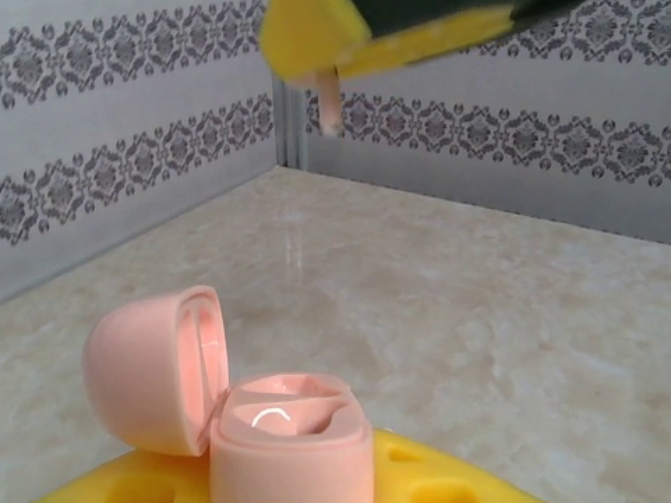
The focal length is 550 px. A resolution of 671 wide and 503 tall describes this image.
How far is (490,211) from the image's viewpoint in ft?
2.261

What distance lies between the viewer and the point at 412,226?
2.149ft

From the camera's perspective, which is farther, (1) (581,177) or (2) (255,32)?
(2) (255,32)

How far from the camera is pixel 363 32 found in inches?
5.02

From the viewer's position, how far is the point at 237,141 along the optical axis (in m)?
0.803

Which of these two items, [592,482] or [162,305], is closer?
[162,305]

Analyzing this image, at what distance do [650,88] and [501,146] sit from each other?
0.172 metres

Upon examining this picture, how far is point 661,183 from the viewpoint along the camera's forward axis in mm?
650

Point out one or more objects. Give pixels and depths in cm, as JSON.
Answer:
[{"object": "pink charging case", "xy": [283, 478], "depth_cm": 5.9}]

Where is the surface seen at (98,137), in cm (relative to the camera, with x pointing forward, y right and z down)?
(59.8, -26.7, -12.9)

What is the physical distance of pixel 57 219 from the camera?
576mm

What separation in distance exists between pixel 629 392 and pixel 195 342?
1.352 feet

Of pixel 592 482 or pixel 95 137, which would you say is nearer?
pixel 592 482

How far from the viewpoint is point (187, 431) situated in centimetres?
6.5

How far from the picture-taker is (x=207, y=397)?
0.076 meters

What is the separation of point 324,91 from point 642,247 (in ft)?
1.816

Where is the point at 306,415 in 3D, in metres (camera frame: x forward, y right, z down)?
(0.075, -0.004, 0.023)

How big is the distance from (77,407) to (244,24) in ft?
1.880
